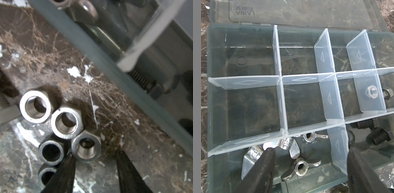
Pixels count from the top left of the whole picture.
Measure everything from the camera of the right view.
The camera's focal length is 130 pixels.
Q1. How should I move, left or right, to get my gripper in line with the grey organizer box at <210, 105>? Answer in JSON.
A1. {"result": "left"}

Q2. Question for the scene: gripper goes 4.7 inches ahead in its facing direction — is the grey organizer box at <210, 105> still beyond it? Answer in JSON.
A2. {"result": false}

